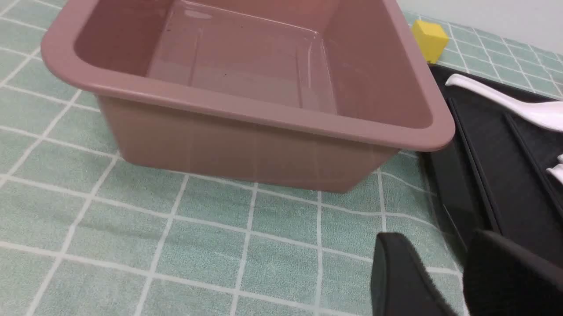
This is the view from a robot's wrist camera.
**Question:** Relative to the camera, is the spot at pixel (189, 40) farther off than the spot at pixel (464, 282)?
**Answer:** Yep.

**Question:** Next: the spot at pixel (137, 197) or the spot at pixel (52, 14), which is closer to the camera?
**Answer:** The spot at pixel (137, 197).

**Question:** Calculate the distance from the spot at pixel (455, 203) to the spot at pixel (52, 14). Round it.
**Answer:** 0.37 m.

